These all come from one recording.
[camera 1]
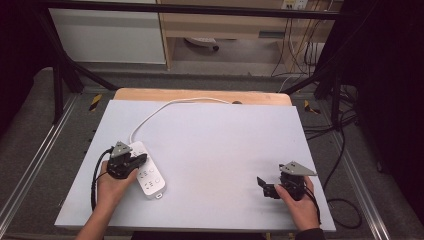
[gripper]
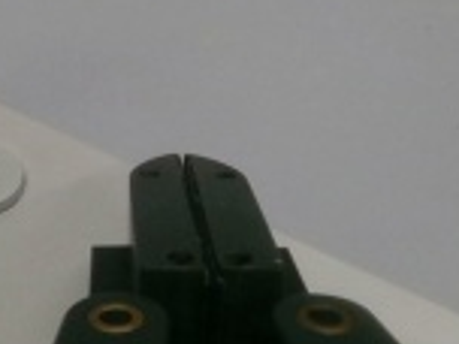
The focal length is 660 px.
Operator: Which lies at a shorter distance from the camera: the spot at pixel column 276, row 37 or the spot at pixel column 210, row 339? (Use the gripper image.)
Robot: It's the spot at pixel column 210, row 339.
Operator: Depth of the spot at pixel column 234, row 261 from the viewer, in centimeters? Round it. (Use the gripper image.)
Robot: I'd say 8cm.
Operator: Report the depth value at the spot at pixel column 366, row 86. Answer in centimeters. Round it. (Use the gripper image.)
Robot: Looks like 19cm.
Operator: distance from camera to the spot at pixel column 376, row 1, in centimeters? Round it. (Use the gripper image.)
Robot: Looks like 22cm.
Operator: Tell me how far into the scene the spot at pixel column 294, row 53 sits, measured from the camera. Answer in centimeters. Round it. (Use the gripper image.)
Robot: Close to 20cm.
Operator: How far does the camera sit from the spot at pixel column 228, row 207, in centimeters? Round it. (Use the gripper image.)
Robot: About 9cm from the camera.
